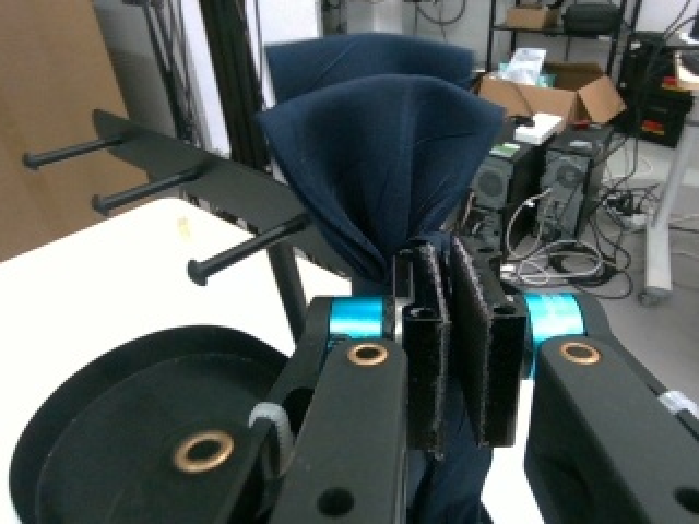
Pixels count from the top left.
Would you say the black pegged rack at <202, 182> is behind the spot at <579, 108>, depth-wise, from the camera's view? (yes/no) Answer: no
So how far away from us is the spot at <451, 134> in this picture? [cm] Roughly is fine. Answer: approximately 12 cm
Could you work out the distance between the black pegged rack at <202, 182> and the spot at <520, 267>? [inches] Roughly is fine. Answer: approximately 58 in
